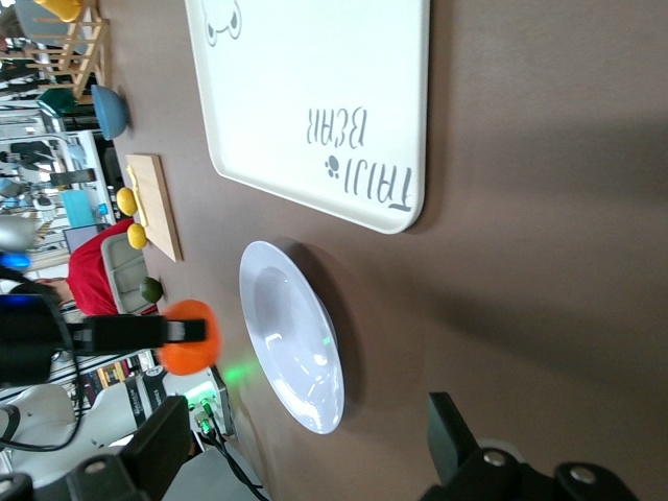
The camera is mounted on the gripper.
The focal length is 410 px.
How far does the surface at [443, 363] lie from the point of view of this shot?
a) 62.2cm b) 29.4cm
b
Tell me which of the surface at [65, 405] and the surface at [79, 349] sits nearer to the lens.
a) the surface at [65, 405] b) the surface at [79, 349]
b
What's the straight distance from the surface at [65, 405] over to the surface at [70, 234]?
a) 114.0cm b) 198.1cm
b
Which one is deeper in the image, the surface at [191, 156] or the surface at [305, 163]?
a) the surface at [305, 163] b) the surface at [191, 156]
b
